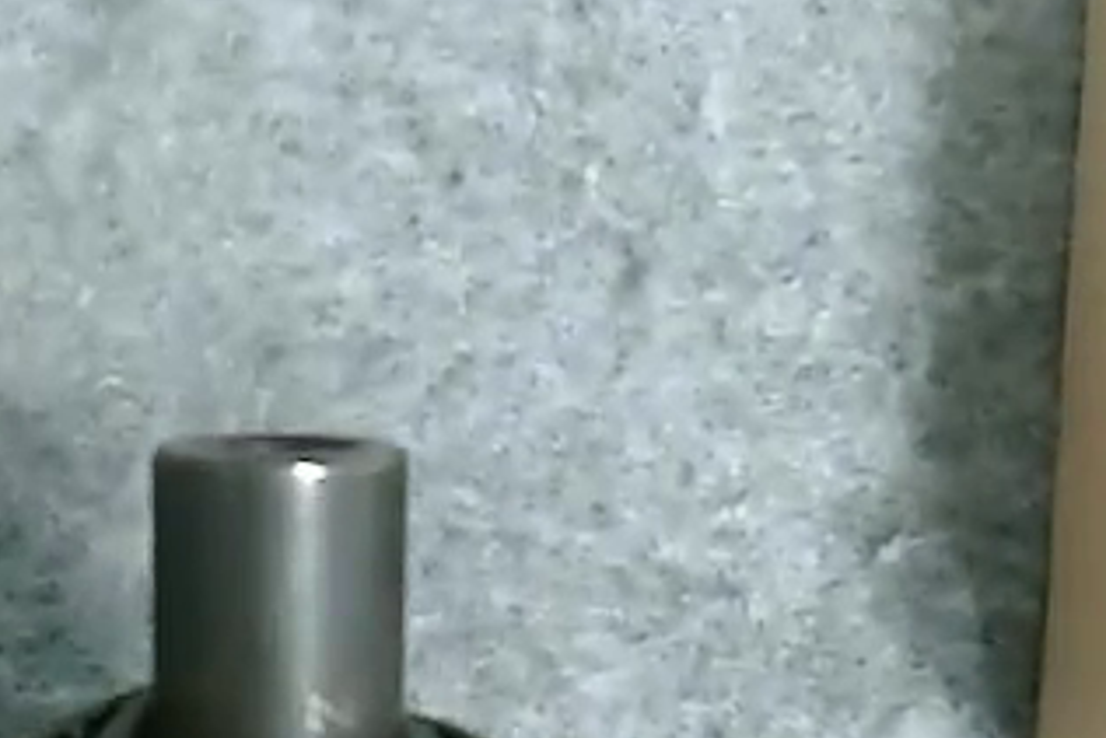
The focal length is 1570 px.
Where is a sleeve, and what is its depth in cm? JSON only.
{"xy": [281, 624], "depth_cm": 10.4}
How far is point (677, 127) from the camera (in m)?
0.229
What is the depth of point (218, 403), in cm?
19.8
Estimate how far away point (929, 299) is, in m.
0.220
